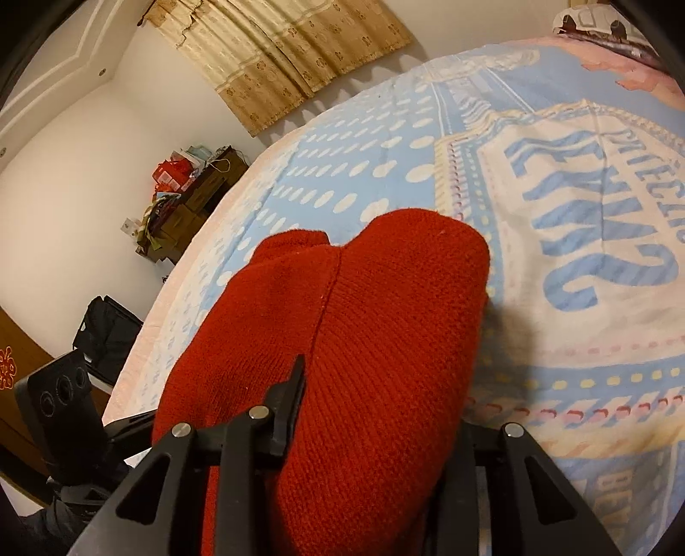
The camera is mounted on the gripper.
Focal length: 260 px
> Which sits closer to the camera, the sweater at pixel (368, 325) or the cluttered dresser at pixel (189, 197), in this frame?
Should be the sweater.
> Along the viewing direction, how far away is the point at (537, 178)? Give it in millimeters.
Looks like 137 mm.
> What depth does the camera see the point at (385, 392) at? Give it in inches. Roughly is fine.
About 3 in.
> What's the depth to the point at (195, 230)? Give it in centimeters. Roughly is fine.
Maybe 170 cm.
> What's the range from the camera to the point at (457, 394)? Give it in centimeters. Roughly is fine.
It's 7 cm away.
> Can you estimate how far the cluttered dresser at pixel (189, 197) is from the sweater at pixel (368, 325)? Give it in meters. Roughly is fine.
I get 2.15 m.
